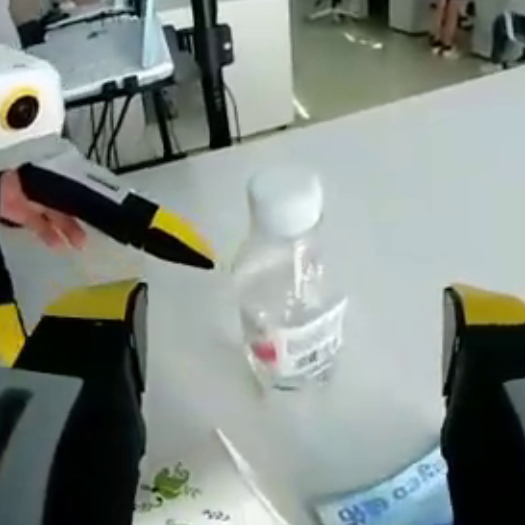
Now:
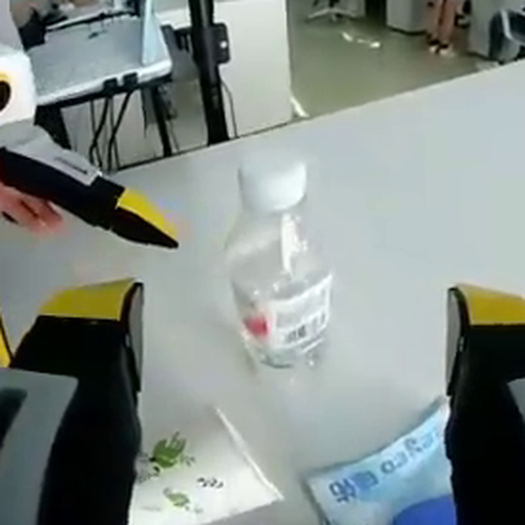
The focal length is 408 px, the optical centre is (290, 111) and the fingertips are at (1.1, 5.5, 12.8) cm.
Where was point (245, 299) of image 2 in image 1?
[252, 324]
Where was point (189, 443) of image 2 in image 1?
[193, 473]
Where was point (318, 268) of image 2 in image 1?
[331, 293]
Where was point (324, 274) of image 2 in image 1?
[337, 299]
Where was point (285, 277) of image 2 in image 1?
[297, 303]
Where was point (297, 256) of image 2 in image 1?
[309, 281]
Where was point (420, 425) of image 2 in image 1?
[433, 451]
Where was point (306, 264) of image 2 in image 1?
[319, 288]
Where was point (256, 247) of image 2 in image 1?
[265, 266]
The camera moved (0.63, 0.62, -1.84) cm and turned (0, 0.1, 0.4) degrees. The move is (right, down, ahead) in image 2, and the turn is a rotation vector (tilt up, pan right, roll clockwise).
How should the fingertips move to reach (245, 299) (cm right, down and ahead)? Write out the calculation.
In image 1: (252, 324)
Lens distortion: too large to triangulate
Depth by eye: about 20.4 cm
Right of the camera: about -2.5 cm
Down from the camera: about 10.2 cm
From the fingertips = (right, down, depth) - fingertips = (-2.5, 10.2, 20.4) - (1.1, 5.5, 12.8) = (-3.6, 4.7, 7.6) cm
Between the fingers? no
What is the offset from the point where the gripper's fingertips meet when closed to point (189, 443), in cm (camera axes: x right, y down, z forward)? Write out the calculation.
In image 1: (193, 473)
Lens distortion: too large to triangulate
Depth by eye: about 15.4 cm
Right of the camera: about -5.3 cm
Down from the camera: about 17.3 cm
From the fingertips = (right, down, depth) - fingertips = (-5.3, 17.3, 15.4) - (1.1, 5.5, 12.8) = (-6.4, 11.8, 2.6) cm
Between the fingers? no
